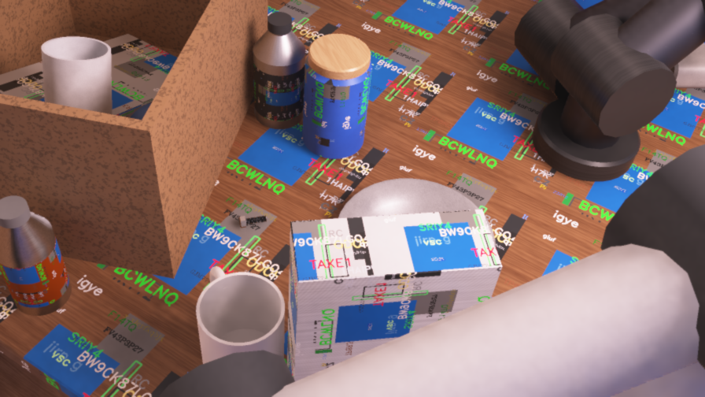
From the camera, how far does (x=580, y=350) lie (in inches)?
14.00

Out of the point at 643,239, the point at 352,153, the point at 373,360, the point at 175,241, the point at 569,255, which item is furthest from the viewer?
the point at 352,153

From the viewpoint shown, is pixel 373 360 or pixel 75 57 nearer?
pixel 373 360

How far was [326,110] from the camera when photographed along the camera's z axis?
91.9 cm

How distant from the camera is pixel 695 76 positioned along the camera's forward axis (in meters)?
1.003

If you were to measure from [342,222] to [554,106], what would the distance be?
53.0 cm

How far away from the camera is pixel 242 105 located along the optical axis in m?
1.004

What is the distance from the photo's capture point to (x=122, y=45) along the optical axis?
1.016 m

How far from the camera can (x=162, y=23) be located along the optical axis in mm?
1078

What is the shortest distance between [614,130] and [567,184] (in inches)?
3.70

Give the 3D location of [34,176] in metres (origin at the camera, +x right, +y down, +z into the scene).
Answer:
(-0.316, -0.021, 0.756)

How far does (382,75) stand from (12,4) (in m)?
0.497

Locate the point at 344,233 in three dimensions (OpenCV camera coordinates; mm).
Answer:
(-7, 28, 603)

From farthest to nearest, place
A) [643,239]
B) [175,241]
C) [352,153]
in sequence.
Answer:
[352,153]
[175,241]
[643,239]

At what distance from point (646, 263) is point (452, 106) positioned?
2.401 ft

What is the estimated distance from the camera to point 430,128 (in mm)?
1040

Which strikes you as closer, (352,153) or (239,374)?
(239,374)

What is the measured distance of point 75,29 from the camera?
1116mm

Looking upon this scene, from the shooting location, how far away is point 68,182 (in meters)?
0.752

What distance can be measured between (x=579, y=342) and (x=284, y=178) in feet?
2.086

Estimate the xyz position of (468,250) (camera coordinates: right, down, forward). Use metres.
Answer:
(0.092, 0.041, 0.601)

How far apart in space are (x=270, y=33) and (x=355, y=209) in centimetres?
24.0
